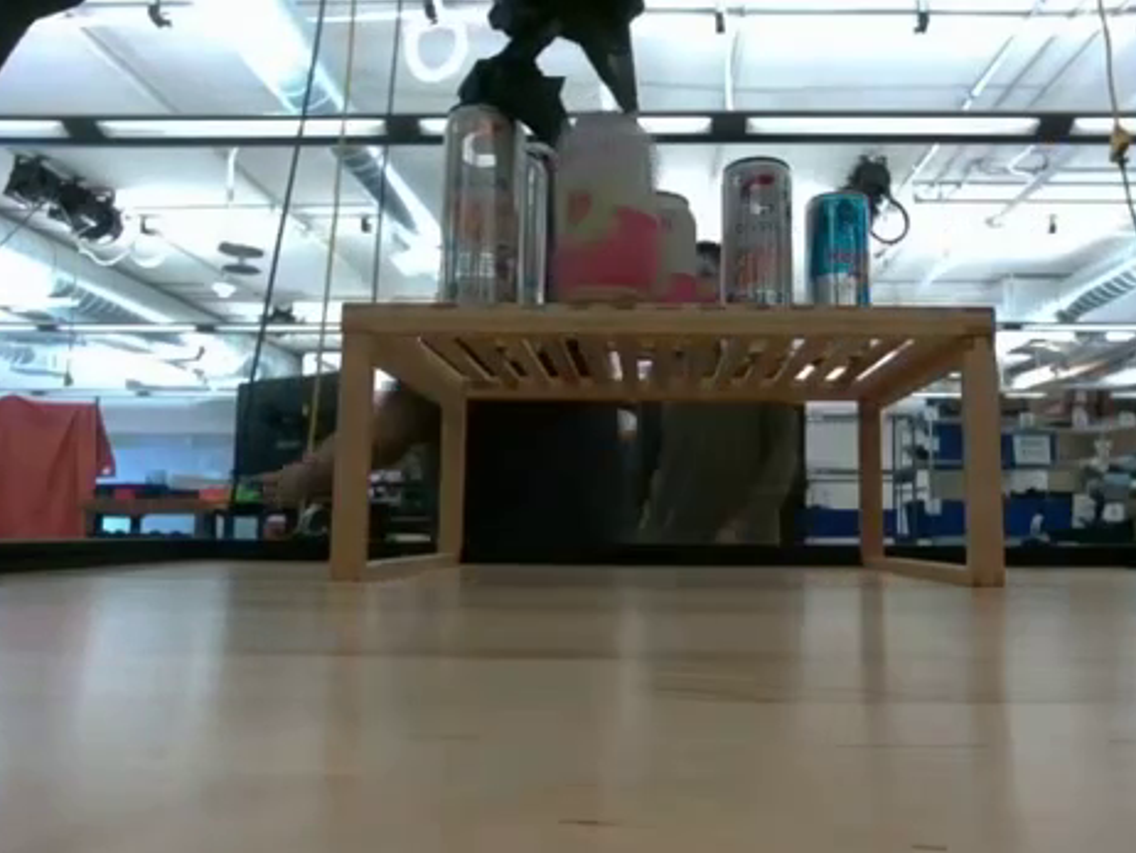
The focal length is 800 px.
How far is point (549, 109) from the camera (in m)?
0.555
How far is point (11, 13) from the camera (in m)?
0.429
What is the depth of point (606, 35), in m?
0.489
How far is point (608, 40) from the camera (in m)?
0.489
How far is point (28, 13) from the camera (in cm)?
44.0
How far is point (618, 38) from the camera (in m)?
0.495
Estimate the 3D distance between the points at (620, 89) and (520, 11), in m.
0.099
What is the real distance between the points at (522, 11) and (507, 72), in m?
0.040
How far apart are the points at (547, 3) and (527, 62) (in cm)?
5.2
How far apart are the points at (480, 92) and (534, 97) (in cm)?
3.8
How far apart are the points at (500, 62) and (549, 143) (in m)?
0.065
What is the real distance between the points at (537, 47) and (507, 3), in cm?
3.7
